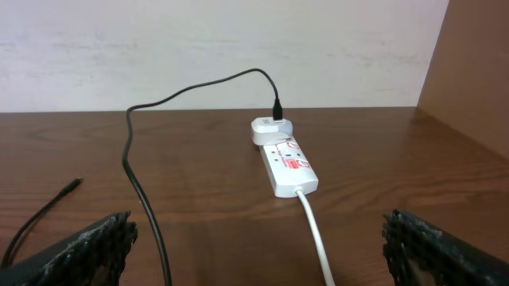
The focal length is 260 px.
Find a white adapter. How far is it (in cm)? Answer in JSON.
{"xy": [271, 132], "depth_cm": 41.3}
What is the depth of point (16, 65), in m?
0.512
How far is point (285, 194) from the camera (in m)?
0.349
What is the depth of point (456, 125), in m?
0.561
